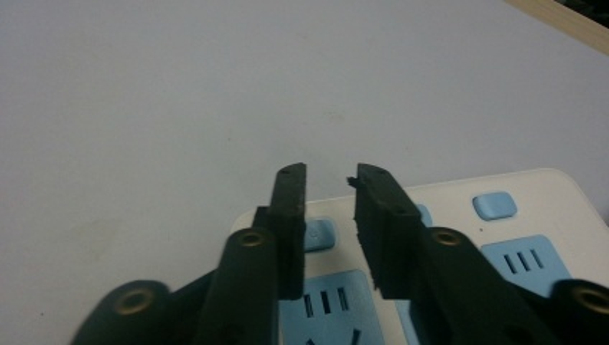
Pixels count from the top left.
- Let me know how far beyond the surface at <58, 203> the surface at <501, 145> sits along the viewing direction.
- The surface at <501, 145> is 1.7 inches farther back.
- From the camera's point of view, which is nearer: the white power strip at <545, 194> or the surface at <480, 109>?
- The white power strip at <545, 194> sits closer.
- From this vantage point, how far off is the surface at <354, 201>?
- About 5.2 inches from the camera.
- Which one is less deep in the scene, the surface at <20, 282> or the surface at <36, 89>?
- The surface at <20, 282> is the nearer one.
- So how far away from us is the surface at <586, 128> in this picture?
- I'd say 8.3 inches.
